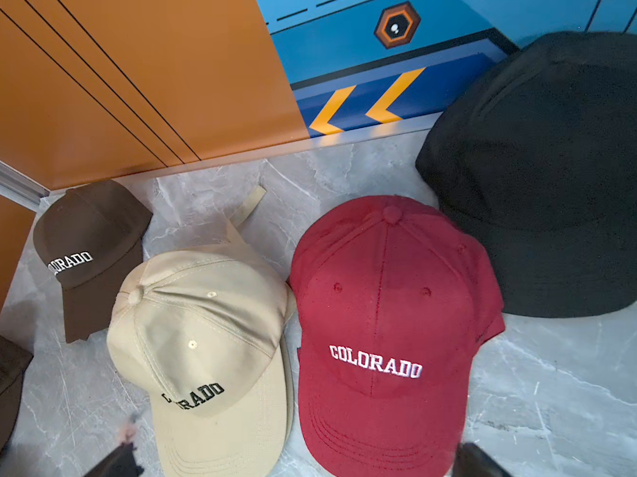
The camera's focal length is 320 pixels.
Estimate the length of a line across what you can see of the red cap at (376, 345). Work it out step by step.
Physical size: about 19.2 cm
Edge pixels: (299, 352), (490, 337)
Apparent size = sqrt((490 - 299)^2 + (352 - 337)^2) = 192 px
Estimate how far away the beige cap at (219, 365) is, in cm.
31.2
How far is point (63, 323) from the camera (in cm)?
53.4
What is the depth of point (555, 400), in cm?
28.9
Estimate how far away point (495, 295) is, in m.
0.301
